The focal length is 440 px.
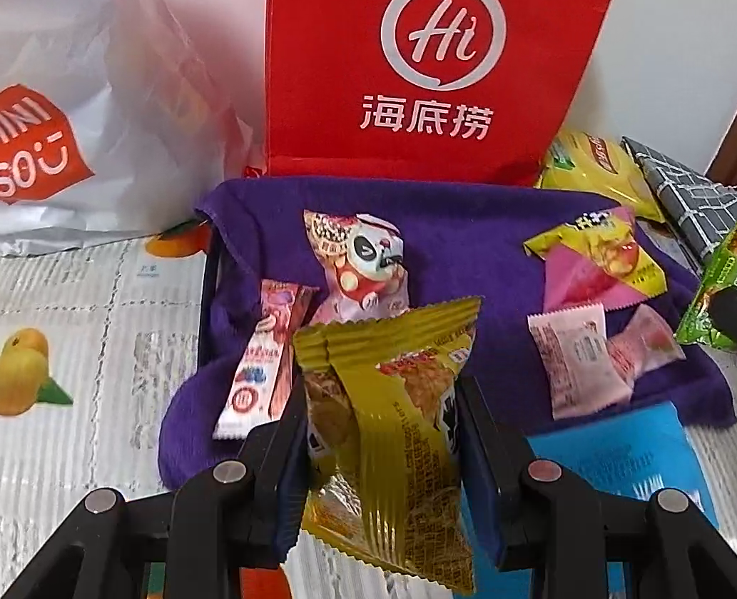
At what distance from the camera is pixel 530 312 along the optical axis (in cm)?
29.6

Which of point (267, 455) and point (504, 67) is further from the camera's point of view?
point (504, 67)

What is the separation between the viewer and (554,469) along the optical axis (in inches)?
3.02

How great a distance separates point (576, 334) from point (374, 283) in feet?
0.451

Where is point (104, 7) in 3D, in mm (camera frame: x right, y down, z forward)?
(-141, -150, 161)

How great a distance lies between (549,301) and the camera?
0.296 m

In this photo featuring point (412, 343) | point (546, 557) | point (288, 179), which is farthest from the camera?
point (288, 179)

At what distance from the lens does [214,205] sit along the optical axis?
27.4cm

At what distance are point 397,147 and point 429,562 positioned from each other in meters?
0.274

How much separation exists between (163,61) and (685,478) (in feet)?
1.238

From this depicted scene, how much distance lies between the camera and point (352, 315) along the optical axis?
0.235 metres

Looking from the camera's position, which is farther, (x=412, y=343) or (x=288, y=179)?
(x=288, y=179)

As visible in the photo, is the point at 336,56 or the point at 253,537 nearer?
the point at 253,537

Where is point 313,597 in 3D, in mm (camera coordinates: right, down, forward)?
(-27, 141, 172)

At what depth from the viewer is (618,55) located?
38.2 cm

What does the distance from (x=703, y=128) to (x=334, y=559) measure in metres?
0.698

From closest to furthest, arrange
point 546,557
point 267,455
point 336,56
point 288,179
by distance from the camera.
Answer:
point 546,557
point 267,455
point 336,56
point 288,179

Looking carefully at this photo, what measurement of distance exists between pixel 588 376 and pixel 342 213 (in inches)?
7.93

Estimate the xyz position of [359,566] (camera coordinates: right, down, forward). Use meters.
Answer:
(-0.006, 0.129, 0.184)

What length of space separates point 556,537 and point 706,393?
0.272 metres

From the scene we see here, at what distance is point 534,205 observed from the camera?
13.59 inches

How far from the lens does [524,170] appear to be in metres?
0.332

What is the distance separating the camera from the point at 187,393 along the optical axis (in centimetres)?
19.1
